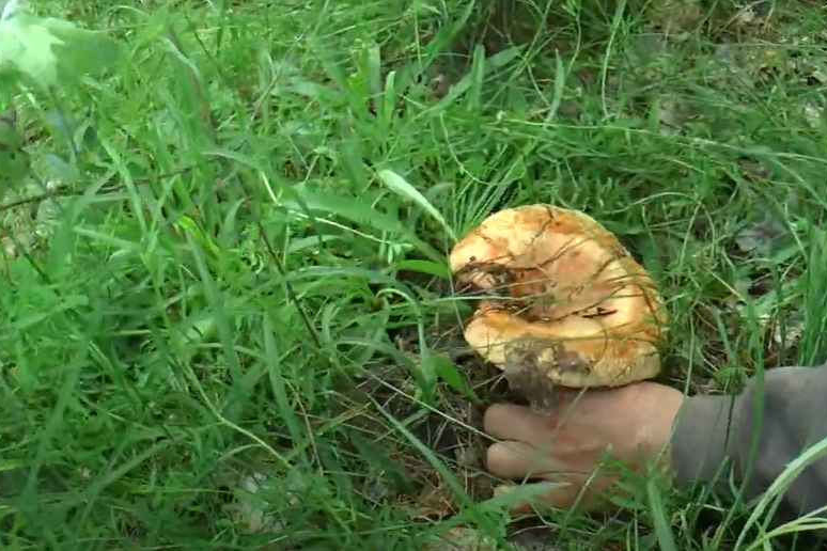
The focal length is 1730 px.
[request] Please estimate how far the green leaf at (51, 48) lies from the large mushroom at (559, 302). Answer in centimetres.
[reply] The estimated distance from the large mushroom at (559, 302) to the green leaf at (51, 48) is 39.9 centimetres.
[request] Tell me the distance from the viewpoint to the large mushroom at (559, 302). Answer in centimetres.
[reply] The z-distance from the camera to the large mushroom at (559, 302) is 108.3 centimetres.
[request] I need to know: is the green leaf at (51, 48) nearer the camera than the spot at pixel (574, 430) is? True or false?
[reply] True.
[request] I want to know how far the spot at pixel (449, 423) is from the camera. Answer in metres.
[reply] Along the camera's viewing axis, the spot at pixel (449, 423) is 1.101 metres out.
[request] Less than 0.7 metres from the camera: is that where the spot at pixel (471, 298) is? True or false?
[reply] False.
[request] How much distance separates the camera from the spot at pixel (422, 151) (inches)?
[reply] The camera sees the spot at pixel (422, 151) at a depth of 48.0 inches.
